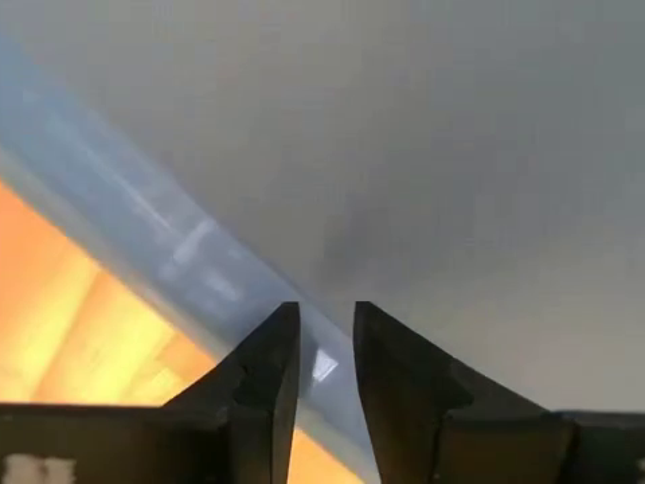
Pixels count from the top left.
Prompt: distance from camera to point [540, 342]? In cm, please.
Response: 10.7 centimeters

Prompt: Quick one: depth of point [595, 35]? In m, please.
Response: 0.077 meters

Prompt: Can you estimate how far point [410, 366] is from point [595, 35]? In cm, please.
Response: 6.3 centimeters

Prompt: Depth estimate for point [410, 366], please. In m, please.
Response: 0.072 meters

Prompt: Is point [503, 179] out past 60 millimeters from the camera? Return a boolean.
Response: true

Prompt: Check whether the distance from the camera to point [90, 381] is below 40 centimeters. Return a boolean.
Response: true

